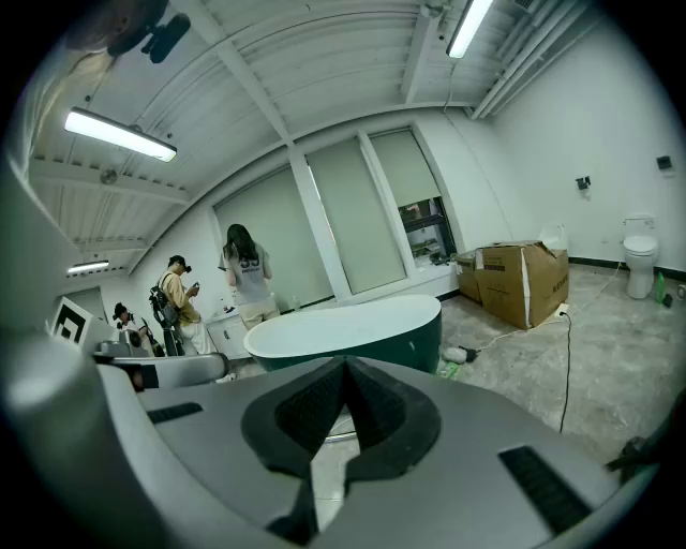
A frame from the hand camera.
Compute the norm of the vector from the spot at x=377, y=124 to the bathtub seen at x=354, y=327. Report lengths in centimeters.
about 273.3 cm
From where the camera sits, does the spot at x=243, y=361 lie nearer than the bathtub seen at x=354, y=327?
no
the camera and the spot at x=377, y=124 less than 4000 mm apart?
yes
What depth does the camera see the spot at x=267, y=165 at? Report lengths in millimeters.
about 2019 mm
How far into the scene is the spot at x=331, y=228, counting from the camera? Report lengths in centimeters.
about 220.8 cm
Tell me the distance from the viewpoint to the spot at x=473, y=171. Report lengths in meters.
about 1.783 m
